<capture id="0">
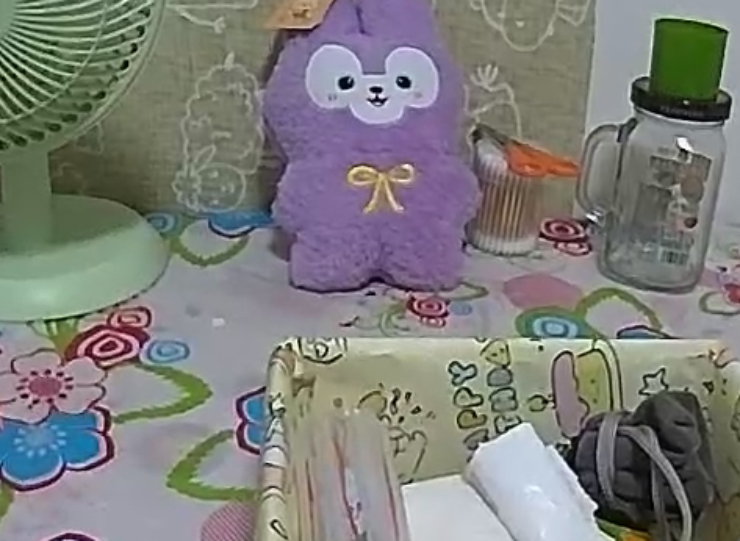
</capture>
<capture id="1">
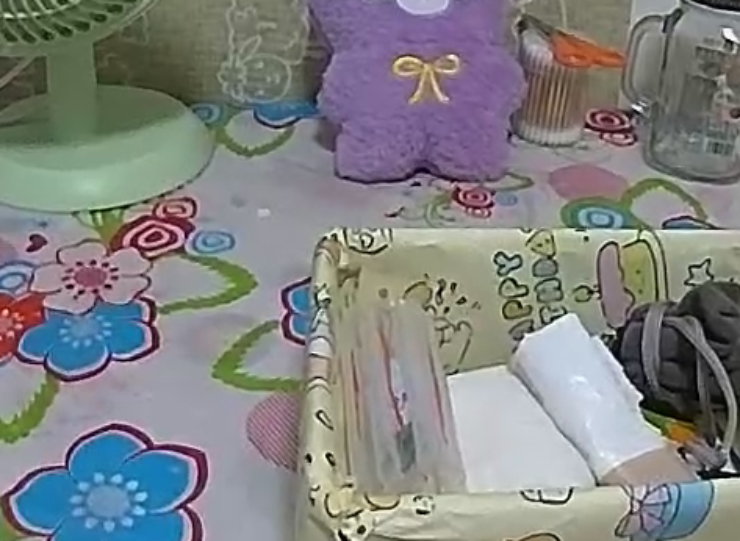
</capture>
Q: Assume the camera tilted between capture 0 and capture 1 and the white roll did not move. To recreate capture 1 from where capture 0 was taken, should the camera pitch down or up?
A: down
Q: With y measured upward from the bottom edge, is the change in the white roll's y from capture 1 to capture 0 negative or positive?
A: negative
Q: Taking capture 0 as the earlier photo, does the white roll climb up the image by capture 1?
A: yes
